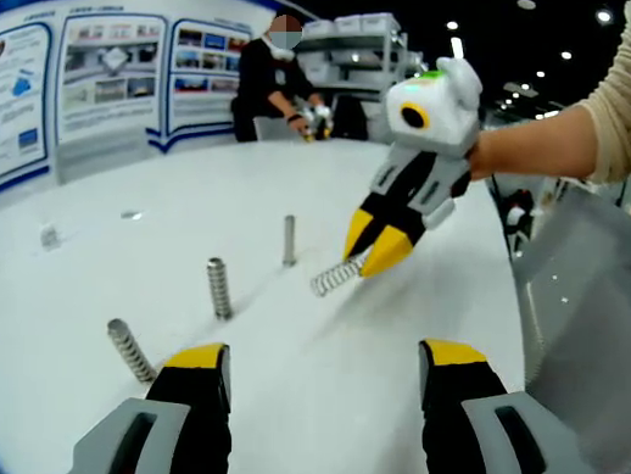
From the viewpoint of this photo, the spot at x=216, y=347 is 4.0 inches away.
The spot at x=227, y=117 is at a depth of 91.1 inches.
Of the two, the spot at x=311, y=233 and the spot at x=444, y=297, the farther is the spot at x=311, y=233.
